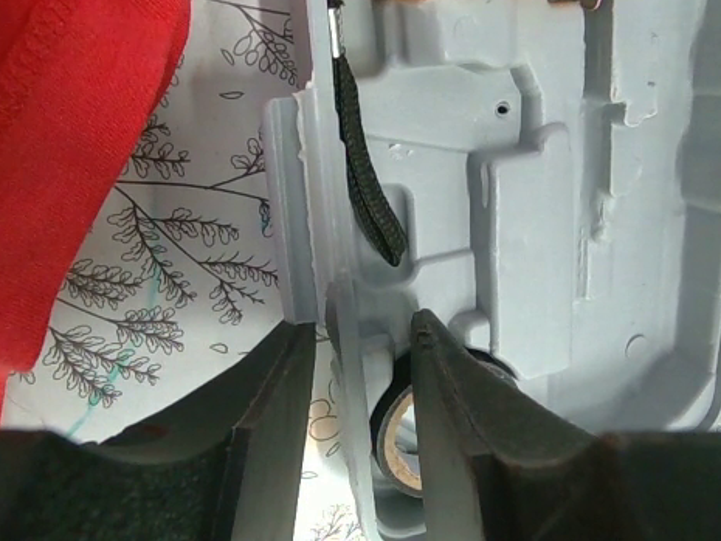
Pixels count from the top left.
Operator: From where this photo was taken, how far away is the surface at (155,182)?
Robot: 13.1 centimeters or so.
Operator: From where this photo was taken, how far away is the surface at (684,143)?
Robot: 16.6 centimeters or so.
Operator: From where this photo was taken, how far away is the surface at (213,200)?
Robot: 13.6 centimeters or so.
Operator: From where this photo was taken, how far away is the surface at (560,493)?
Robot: 4.4 centimeters or so.
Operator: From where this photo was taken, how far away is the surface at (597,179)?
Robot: 15.6 centimeters or so.
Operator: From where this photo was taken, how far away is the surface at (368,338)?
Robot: 14.6 centimeters or so.
